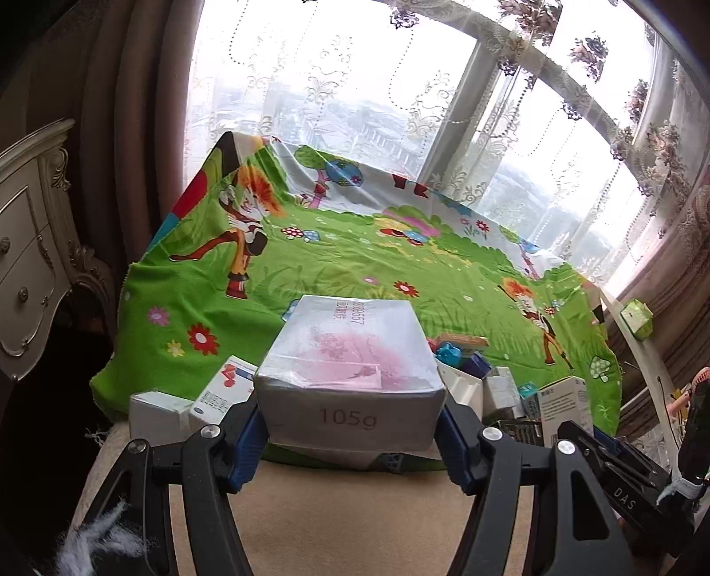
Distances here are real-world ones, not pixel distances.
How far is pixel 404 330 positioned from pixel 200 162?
0.687 metres

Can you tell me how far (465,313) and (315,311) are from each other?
339mm

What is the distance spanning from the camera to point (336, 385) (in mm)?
86

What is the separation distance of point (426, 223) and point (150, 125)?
25.35 inches

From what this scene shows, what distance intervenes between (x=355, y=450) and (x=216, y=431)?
51 mm

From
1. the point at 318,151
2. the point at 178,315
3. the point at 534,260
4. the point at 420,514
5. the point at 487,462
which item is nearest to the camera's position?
the point at 487,462

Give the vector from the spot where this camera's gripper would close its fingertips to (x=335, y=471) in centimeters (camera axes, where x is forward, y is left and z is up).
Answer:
(5.8, 1.2, -9.5)

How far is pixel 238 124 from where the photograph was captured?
1.680 feet

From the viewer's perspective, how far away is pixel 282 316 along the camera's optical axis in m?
0.294

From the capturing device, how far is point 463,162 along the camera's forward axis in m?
0.605

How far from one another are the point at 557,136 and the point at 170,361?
3.018 ft

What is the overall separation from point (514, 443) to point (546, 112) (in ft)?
2.644

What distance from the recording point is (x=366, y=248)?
18.01 inches

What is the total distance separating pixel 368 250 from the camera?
45.4cm

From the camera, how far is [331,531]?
119 mm

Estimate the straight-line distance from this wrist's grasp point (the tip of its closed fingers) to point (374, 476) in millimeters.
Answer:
114

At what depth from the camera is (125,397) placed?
173 mm

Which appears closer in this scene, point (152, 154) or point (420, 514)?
point (420, 514)

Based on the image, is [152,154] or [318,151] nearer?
[152,154]

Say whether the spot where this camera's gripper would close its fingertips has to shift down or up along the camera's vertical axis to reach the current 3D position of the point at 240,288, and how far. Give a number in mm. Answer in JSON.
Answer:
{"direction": "up", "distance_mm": 56}

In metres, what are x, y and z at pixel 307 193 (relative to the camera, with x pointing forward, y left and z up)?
(0.535, 0.089, 0.237)

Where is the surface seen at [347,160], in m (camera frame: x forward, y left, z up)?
(0.600, 0.007, 0.358)

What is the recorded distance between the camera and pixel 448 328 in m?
0.371

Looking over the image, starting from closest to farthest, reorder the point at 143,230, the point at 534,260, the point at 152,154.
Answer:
the point at 152,154 < the point at 143,230 < the point at 534,260

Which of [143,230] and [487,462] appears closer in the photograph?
[487,462]

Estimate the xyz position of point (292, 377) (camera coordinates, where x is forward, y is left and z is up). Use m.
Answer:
(0.088, 0.019, -0.024)

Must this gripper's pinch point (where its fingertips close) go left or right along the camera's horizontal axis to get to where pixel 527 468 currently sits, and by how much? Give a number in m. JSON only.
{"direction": "right", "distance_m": 0.053}
